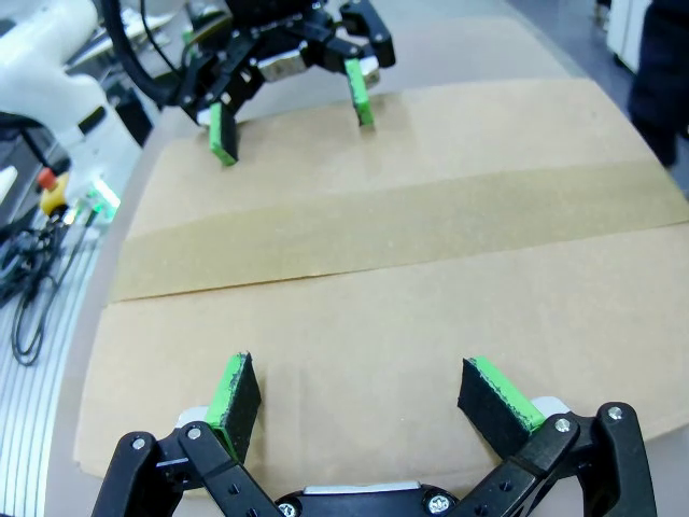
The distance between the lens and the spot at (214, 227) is 211 mm.
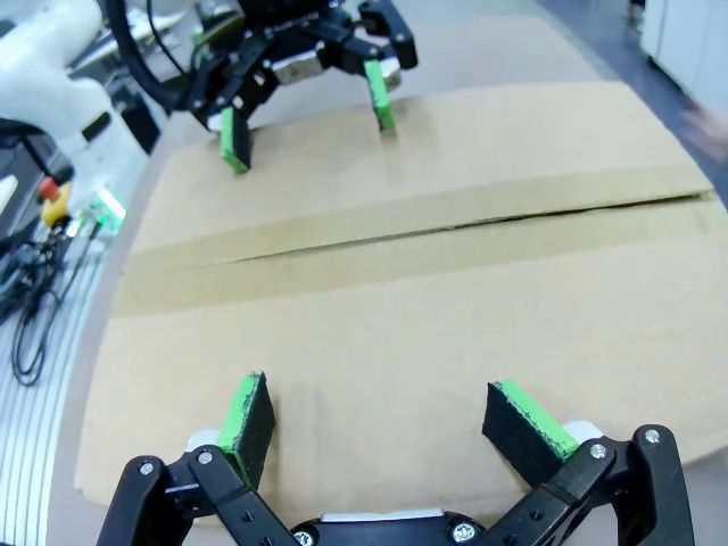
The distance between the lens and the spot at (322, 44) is 233 mm.
